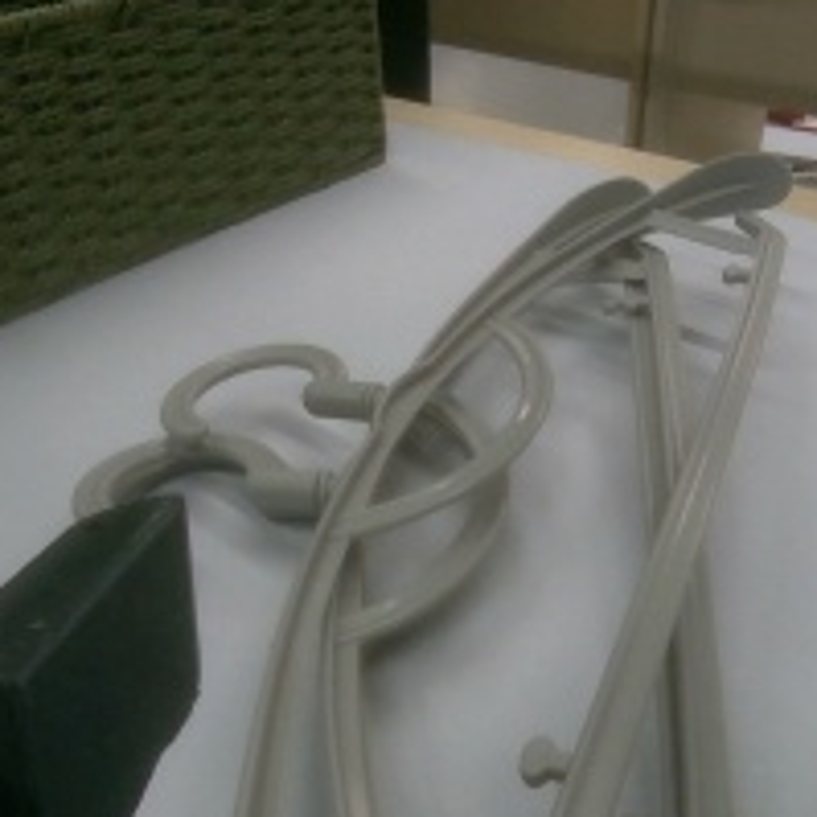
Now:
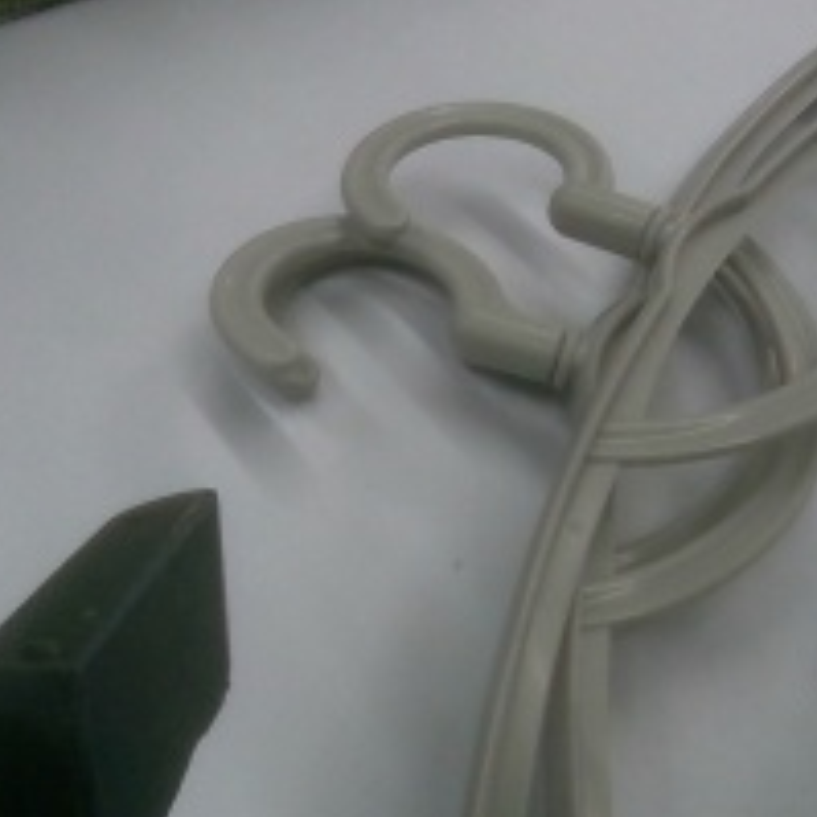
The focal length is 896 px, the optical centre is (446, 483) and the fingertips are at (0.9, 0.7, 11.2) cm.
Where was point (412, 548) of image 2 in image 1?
[234, 638]
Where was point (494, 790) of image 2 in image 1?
[268, 734]
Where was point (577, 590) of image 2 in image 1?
[329, 617]
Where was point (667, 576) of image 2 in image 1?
[397, 604]
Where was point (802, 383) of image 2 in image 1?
[480, 459]
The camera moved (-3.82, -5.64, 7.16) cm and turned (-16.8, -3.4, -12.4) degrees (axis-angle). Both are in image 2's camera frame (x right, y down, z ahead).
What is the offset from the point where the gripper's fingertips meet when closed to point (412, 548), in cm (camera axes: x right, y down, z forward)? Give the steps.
Same point in image 1: (234, 638)
Lens distortion: small
With the camera's turn undone = (234, 638) rotated by (16.8, 3.4, 12.4) degrees = (290, 332)
Shift in y = 332 - 548 = -216 px
Pixels from centre = 332 - 483 = -151 px
Depth = (focal length * move down - pixels from centre * move ahead) / shift = (896 * (-5.64) - (-151) * 7.16) / (-216) = (-5053.44 - (-1081.16)) / (-216) = -3972.28 / (-216) = 18.4 cm
Right of the camera = (x - centre x) * depth / focal length = (412 - 446) * 18.4 / 896 = -0.7 cm
Down from the camera = (y - centre y) * depth / focal length = (548 - 483) * 18.4 / 896 = 1.3 cm
Offset = (right, down, depth) - fingertips = (-0.7, 1.3, 18.4) - (0.9, 0.7, 11.2) = (-1.6, 0.6, 7.2) cm
Would the fingertips close on that exact spot? no
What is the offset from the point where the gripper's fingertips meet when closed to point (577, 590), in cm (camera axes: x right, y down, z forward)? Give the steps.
Same point in image 1: (329, 617)
Lens distortion: small
With the camera's turn undone = (329, 617) rotated by (16.8, 3.4, 12.4) degrees = (385, 332)
Shift in y = 332 - 590 = -258 px
Pixels from centre = 332 - 483 = -151 px
Depth = (focal length * move down - pixels from centre * move ahead) / shift = (896 * (-5.64) - (-151) * 7.16) / (-258) = (-5053.44 - (-1081.16)) / (-258) = -3972.28 / (-258) = 15.4 cm
Right of the camera = (x - centre x) * depth / focal length = (577 - 446) * 15.4 / 896 = 2.3 cm
Down from the camera = (y - centre y) * depth / focal length = (590 - 483) * 15.4 / 896 = 1.8 cm
Offset = (right, down, depth) - fingertips = (2.3, 1.8, 15.4) - (0.9, 0.7, 11.2) = (1.4, 1.1, 4.2) cm
Would the fingertips close on that exact spot? no
